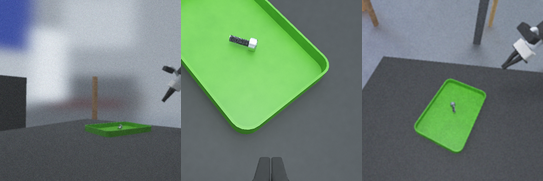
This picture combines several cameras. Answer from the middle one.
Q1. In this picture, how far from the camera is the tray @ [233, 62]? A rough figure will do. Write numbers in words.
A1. thirty-three centimetres

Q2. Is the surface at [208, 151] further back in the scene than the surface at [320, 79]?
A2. no

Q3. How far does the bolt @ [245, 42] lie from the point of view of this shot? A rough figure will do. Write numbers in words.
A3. thirty-four centimetres

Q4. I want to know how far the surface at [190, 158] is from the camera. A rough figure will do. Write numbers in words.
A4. twenty-six centimetres

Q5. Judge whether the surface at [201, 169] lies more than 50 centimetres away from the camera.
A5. no

